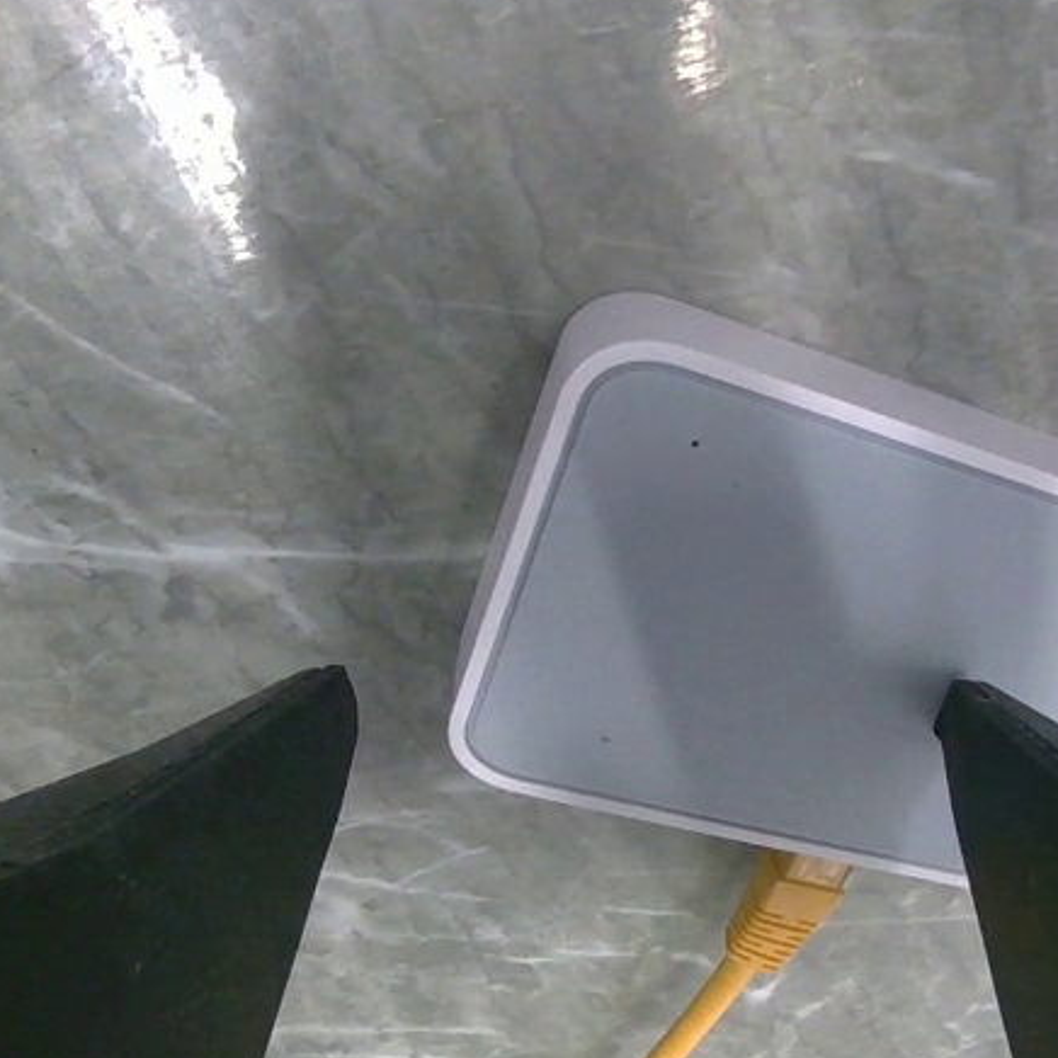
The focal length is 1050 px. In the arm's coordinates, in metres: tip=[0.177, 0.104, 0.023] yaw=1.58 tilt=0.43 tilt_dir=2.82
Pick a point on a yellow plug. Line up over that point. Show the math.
Yellow plug: at (799, 882)
Spot straight below the gripper: (643, 694)
Gap right in the picture ~ 0.026 m
Gap up in the picture ~ -0.040 m
Picture right, in the arm's axes = (cos(yaw), sin(yaw)) = (cos(1.58), sin(1.58)) = (-0.009, 1.000)
Picture up, in the arm's axes = (-sin(yaw), cos(yaw)) = (-1.000, -0.009)
Move = gap right * picture right + gap up * picture up = 0.026 * (-0.009, 1.000) + (-0.040) * (-1.000, -0.009) = (0.040, 0.026) m
Target = tip + move = (0.177, 0.104) + (0.040, 0.026) = (0.217, 0.130) m
Distance to move = sqrt(0.040**2 + 0.026**2) = 0.048 m
Already lined up (within 0.02 m)? 0.048 >= 0.02, so no
